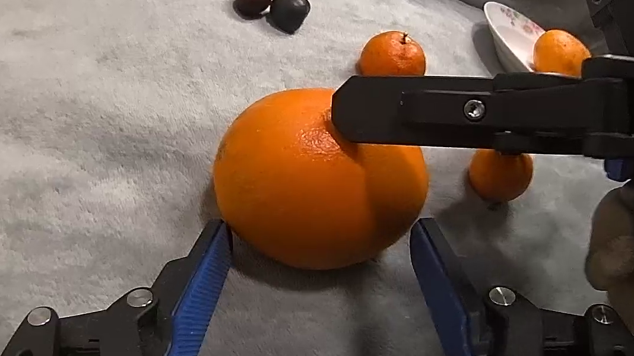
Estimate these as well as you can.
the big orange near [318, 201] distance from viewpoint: 10.2 cm
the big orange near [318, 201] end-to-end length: 6.6 cm
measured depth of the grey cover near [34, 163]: 10.9 cm
